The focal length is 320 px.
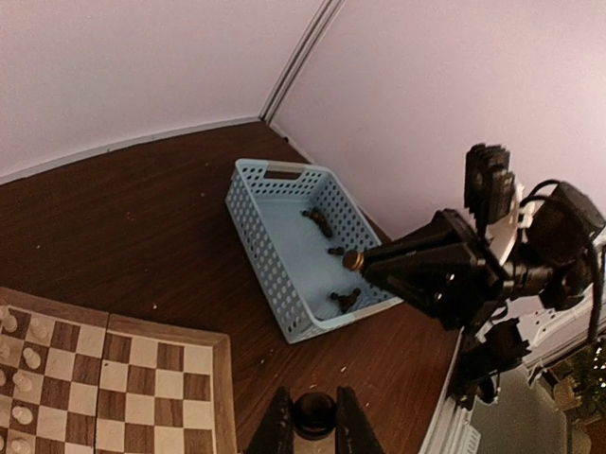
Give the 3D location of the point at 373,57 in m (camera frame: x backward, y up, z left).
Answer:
(-0.645, 0.412, -0.142)

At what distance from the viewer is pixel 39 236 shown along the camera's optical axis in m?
0.312

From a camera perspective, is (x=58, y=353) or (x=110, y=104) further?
(x=110, y=104)

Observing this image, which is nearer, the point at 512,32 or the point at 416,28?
the point at 512,32

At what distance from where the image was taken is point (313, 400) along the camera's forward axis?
0.273 ft

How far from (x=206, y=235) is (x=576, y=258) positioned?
0.469 metres

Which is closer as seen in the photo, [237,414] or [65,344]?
[65,344]

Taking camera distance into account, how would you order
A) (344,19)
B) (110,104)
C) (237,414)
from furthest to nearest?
1. (344,19)
2. (110,104)
3. (237,414)

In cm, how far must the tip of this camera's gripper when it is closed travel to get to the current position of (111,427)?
26.2

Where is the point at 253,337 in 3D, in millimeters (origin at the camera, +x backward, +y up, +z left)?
(-399, -132, 76)

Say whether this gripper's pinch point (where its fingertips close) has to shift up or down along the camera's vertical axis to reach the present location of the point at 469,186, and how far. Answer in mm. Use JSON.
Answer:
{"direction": "up", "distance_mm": 89}

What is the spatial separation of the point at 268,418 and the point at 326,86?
784mm

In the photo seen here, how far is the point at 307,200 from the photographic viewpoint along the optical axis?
64.0 cm

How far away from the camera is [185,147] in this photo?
570mm

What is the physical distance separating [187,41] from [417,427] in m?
0.746

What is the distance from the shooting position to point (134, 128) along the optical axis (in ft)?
1.683

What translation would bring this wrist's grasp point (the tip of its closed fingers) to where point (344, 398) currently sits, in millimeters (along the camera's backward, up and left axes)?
(10, 7, -8)

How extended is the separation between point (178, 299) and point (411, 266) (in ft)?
0.960

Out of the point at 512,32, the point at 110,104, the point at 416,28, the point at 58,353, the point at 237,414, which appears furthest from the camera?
the point at 416,28

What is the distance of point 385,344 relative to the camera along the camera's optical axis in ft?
1.662

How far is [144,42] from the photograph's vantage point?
39.2cm

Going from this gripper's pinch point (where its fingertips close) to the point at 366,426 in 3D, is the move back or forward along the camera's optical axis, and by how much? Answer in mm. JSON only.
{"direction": "back", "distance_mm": 24}

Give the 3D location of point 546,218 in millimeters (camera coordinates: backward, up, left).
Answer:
(-223, 16, -202)

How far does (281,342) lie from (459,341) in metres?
0.419

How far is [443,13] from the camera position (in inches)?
20.58

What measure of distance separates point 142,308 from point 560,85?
80.7cm

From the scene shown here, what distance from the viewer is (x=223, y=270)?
1.450ft
